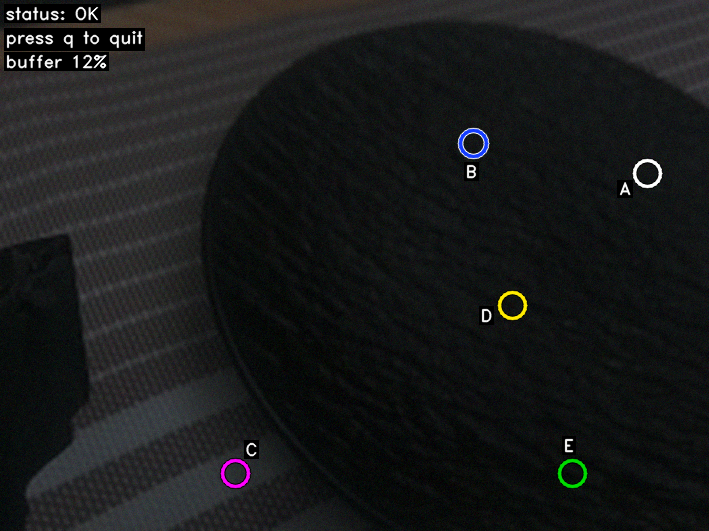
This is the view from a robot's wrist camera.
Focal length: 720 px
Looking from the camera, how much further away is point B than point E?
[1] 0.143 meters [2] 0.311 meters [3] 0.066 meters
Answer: [3]
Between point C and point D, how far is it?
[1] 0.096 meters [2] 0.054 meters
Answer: [1]
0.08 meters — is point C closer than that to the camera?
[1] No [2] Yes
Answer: [1]
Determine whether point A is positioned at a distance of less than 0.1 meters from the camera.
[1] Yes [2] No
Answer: [2]
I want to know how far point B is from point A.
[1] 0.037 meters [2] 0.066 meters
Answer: [2]
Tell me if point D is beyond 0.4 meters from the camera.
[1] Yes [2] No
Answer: [2]
